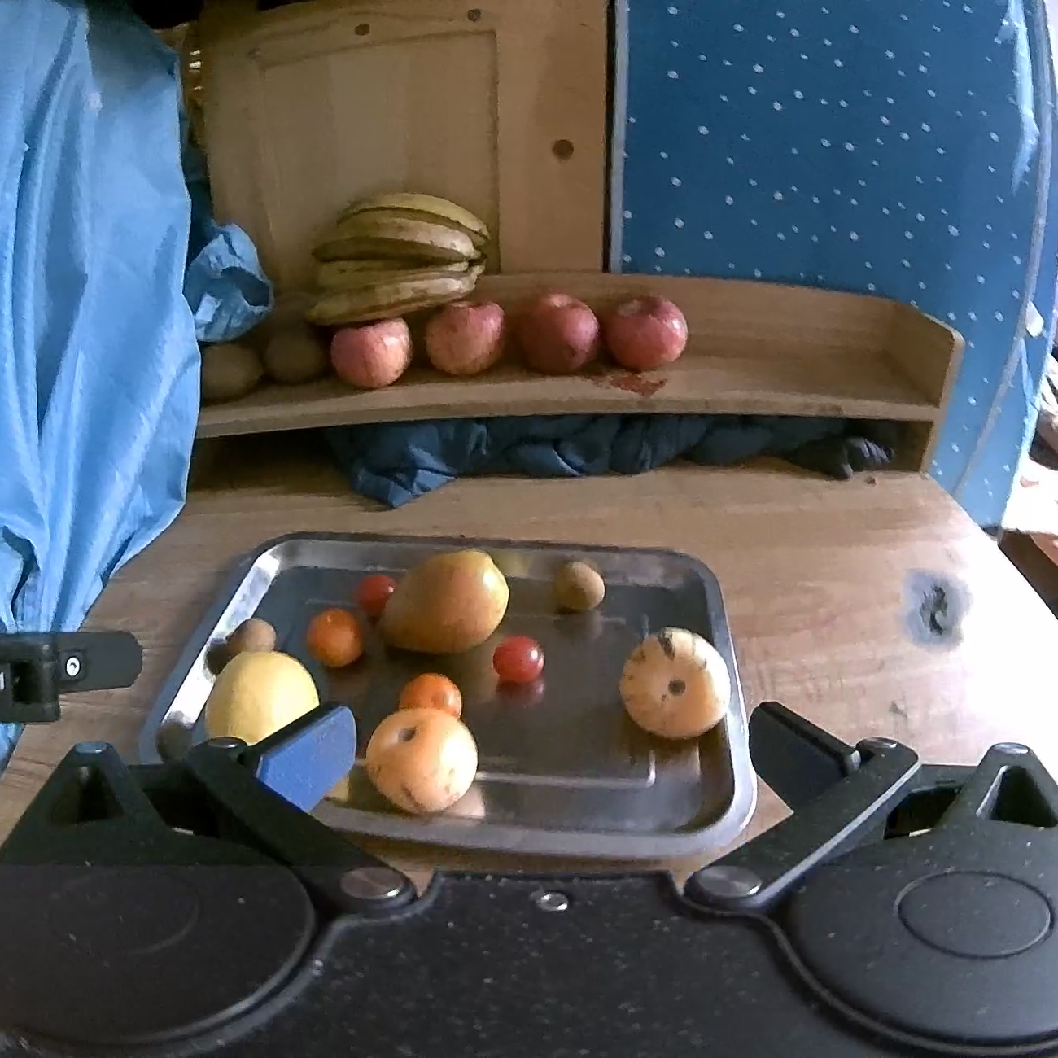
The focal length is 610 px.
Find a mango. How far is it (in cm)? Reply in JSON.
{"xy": [447, 601], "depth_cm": 30.9}
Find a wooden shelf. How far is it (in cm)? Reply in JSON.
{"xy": [749, 391], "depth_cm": 45.5}
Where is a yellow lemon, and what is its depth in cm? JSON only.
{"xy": [262, 701], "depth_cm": 24.4}
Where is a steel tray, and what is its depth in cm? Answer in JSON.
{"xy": [713, 605], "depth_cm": 34.6}
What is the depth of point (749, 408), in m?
0.449
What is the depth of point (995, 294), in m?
0.435
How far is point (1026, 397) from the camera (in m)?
0.483
